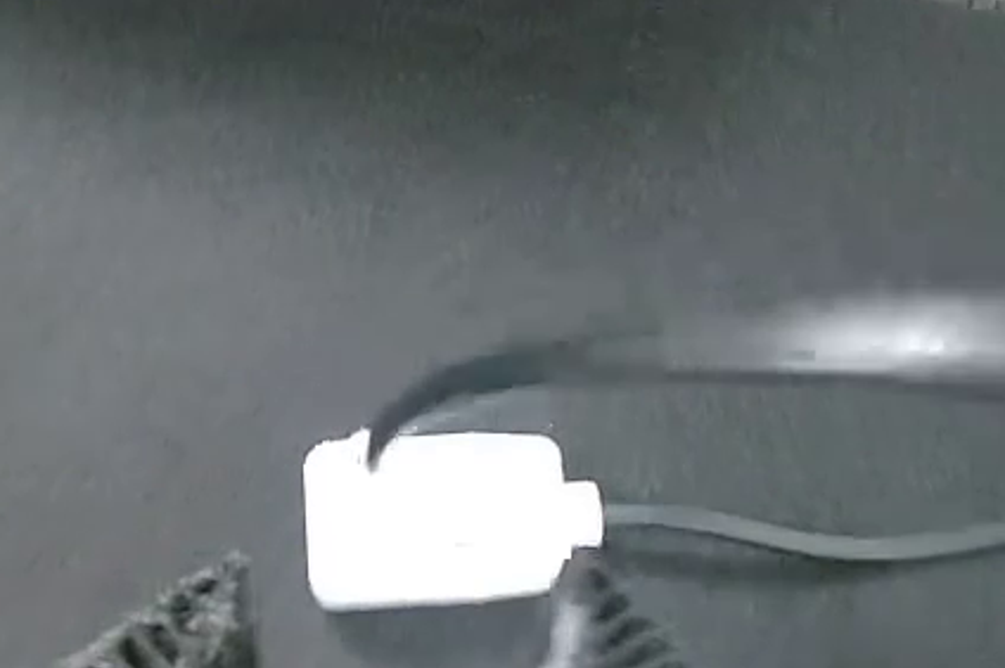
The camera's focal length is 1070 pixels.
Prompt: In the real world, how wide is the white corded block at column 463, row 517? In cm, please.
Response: 3.4cm

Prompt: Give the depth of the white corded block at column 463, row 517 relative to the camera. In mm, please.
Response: 203mm

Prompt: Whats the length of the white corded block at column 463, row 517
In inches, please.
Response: 2.3in

